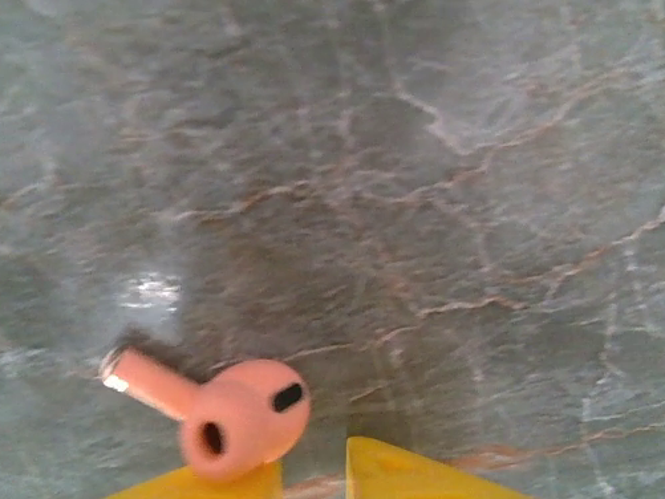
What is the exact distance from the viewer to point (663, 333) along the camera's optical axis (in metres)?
0.081

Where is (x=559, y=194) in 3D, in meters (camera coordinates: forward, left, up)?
(0.073, -0.031, 0.008)

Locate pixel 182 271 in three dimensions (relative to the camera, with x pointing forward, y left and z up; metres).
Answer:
(0.077, 0.023, -0.003)

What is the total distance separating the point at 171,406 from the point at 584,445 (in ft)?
0.233

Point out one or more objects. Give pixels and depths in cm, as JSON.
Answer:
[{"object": "pink earbud", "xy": [232, 420], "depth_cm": 7.3}]

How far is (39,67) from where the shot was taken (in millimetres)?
66

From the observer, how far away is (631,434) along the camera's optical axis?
89 mm

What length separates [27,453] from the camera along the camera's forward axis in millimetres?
91

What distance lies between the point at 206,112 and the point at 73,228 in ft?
0.087

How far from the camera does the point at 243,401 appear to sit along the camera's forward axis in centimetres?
7.5

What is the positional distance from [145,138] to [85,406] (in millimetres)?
49

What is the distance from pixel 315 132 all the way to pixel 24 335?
0.057 m

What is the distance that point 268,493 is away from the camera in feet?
0.228

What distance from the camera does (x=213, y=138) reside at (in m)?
0.069

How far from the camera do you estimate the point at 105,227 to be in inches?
2.92
